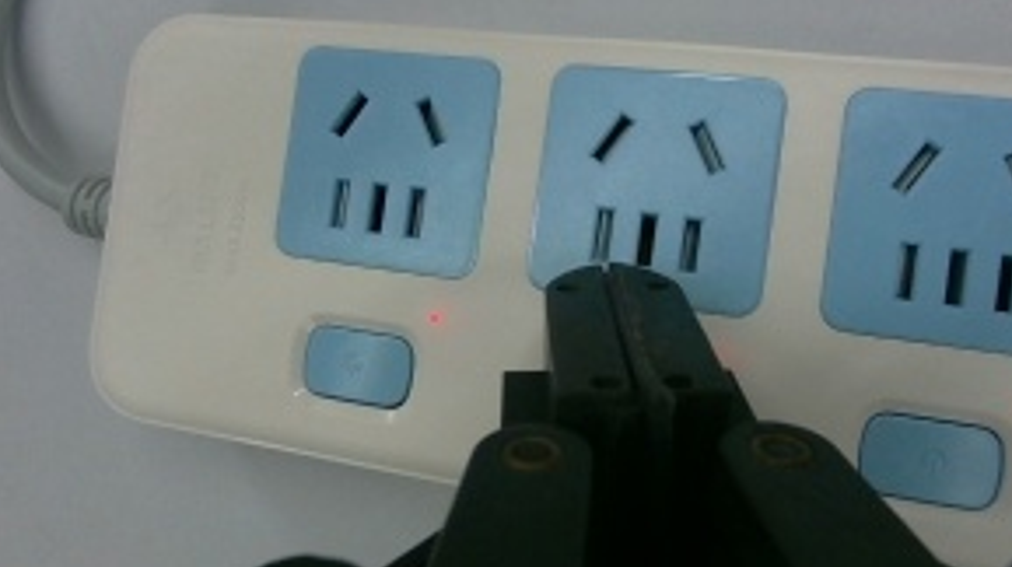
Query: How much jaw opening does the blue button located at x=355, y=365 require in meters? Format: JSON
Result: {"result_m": 0.011}
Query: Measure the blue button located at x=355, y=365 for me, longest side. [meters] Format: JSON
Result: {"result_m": 0.018}
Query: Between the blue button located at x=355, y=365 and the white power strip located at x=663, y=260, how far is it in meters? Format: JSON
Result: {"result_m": 0.050}
